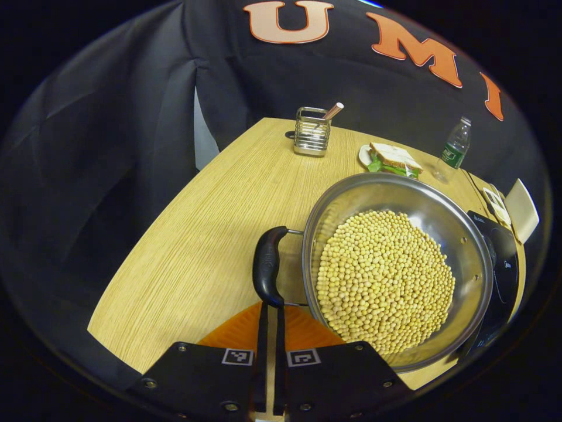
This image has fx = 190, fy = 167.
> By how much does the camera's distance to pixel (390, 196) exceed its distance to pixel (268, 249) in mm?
107 millimetres
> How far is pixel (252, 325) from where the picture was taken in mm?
97 millimetres
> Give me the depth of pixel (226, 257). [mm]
216 millimetres
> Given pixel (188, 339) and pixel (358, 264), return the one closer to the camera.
Pixel (188, 339)
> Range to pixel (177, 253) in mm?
212 millimetres
